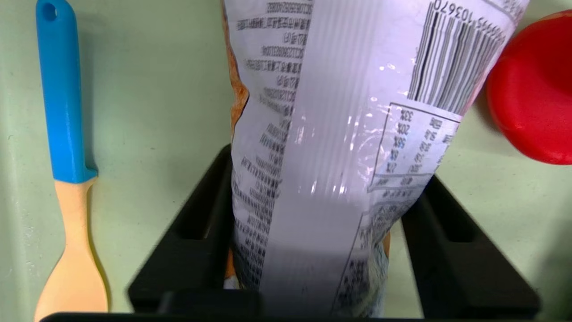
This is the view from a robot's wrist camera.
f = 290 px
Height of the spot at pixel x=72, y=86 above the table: 15mm
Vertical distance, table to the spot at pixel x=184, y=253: 64mm
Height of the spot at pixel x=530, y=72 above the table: 20mm
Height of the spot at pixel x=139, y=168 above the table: 0mm
